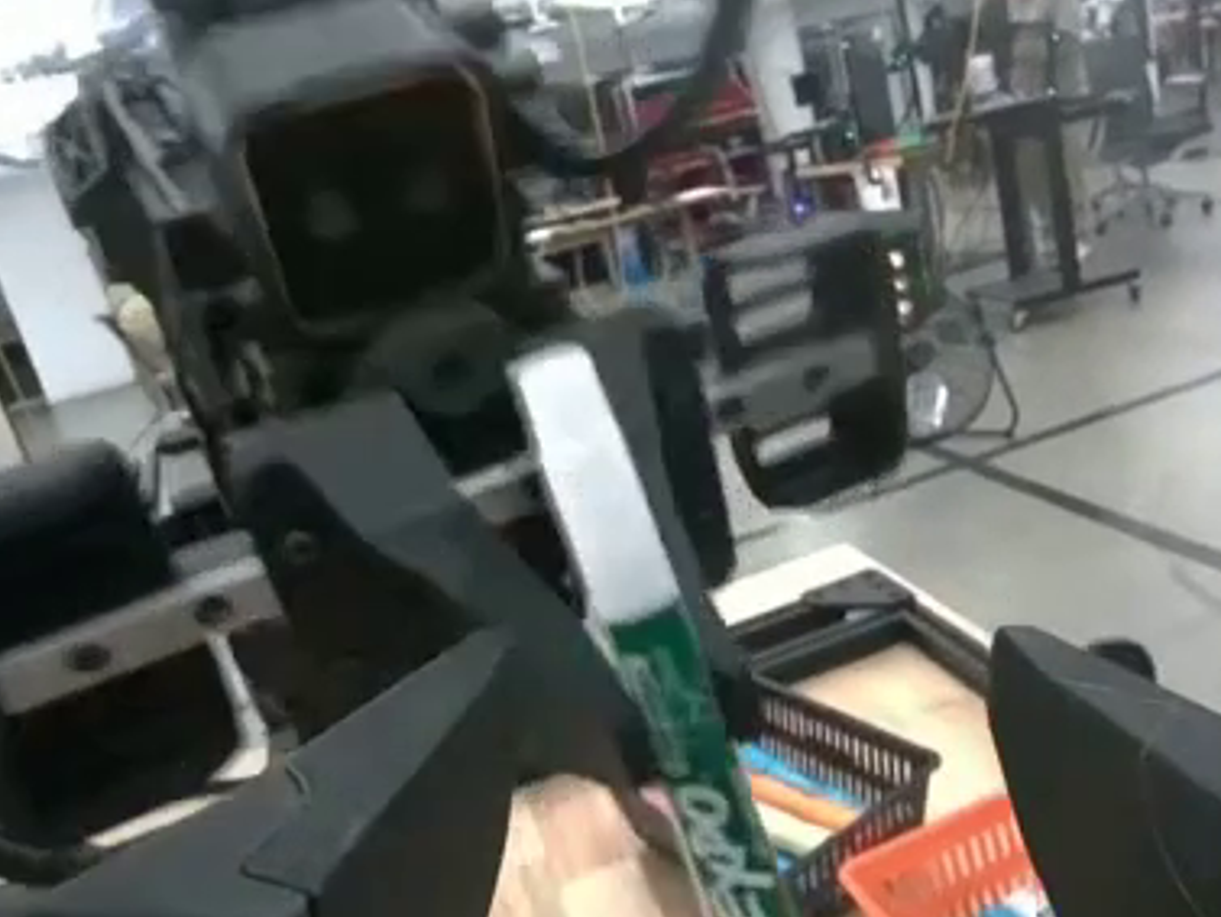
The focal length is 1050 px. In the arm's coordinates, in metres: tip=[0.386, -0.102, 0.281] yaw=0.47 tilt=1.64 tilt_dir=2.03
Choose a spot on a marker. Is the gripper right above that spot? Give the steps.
Marker: pixel (655, 701)
Where the gripper would land: (787, 874)
Error right in the picture ≈ -0.012 m
Error up in the picture ≈ 0.006 m
Picture right, in the arm's axes = (cos(yaw), sin(yaw)) = (cos(0.47), sin(0.47)) = (0.892, 0.453)
Picture up, in the arm's axes = (-sin(yaw), cos(yaw)) = (-0.453, 0.892)
Move = error right × picture right + error up × picture up = -0.012 × (0.892, 0.453) + 0.006 × (-0.453, 0.892) = (-0.013, 0.000) m
Goal = tip + move = (0.386, -0.102) + (-0.013, 0.000) = (0.373, -0.102) m
Distance to move = √((-0.013)² + 0.000²) = 0.013 m
Lined up (within 0.02 m)? 0.013 < 0.02, so yes
